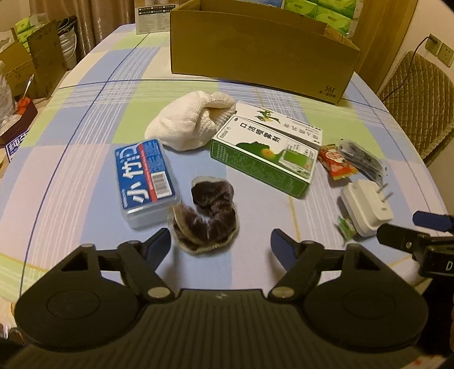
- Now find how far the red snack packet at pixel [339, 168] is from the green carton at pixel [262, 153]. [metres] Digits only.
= 0.10
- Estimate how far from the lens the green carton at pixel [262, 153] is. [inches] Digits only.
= 9
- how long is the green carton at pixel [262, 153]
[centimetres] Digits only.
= 11
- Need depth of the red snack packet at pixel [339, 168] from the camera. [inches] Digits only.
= 9
